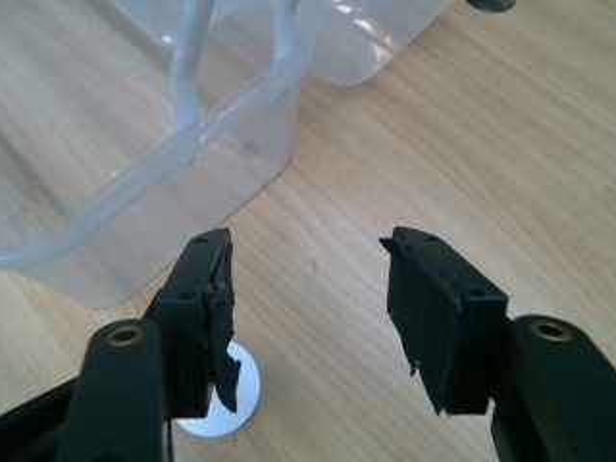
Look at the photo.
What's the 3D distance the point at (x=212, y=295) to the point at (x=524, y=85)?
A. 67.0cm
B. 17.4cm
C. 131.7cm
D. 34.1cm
D
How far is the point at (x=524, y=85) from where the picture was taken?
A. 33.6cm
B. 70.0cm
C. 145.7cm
A
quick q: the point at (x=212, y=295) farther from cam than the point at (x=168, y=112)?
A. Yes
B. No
B
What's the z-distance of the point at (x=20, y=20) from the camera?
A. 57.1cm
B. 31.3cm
B
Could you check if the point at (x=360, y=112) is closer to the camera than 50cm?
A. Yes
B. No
A
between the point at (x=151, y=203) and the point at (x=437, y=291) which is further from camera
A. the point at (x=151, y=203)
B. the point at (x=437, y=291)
A
